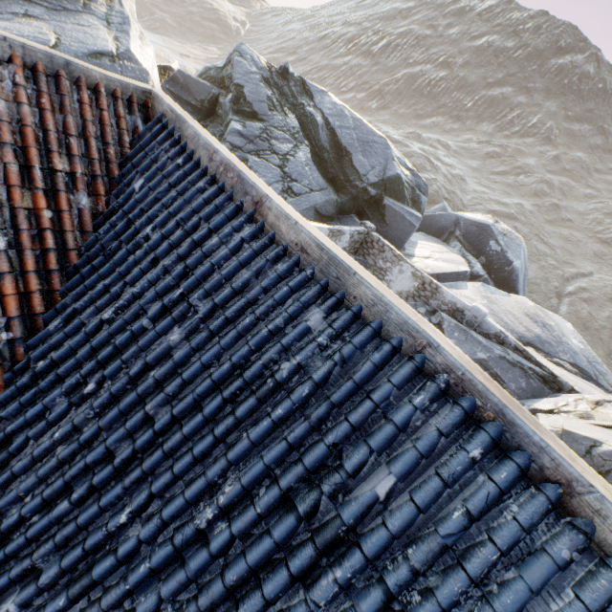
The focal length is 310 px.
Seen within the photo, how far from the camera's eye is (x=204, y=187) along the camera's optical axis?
10.8ft

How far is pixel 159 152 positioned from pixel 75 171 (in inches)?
36.8

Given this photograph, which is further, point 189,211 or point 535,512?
point 189,211

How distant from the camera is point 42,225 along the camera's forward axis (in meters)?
3.22

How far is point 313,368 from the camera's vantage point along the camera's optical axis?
7.34ft

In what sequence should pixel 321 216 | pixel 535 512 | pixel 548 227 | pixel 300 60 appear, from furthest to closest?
pixel 300 60 > pixel 548 227 > pixel 321 216 > pixel 535 512

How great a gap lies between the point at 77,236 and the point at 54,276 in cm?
53

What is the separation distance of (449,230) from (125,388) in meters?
23.0

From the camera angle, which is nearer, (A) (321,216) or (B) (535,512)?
(B) (535,512)

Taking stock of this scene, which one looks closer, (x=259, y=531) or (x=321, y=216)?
(x=259, y=531)

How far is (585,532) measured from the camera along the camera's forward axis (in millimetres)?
1523

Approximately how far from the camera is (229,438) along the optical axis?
2230 millimetres

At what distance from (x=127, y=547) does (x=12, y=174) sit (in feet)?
11.7

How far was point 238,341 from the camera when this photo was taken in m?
2.49

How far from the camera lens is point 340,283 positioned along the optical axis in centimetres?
238

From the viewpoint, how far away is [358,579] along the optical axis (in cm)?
173

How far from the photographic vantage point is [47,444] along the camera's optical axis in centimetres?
256

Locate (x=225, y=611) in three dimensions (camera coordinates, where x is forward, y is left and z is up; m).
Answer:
(1.85, 0.49, -1.85)

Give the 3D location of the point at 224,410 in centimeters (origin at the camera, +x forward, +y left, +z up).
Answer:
(232, 62, -79)

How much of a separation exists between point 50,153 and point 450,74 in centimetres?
9111

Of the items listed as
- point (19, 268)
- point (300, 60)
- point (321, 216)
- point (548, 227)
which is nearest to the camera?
point (19, 268)

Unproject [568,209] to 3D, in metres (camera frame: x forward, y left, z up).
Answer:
(48.47, -41.58, 15.22)

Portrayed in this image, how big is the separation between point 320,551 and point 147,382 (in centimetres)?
178
